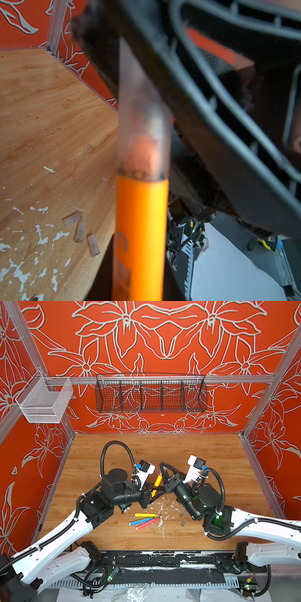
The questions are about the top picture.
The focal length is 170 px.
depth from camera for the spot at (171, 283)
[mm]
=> 64
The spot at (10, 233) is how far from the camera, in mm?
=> 271
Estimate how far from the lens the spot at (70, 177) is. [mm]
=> 395
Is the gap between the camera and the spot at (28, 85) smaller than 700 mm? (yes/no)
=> Yes
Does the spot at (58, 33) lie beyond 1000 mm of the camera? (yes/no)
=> No
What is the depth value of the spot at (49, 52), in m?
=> 0.646
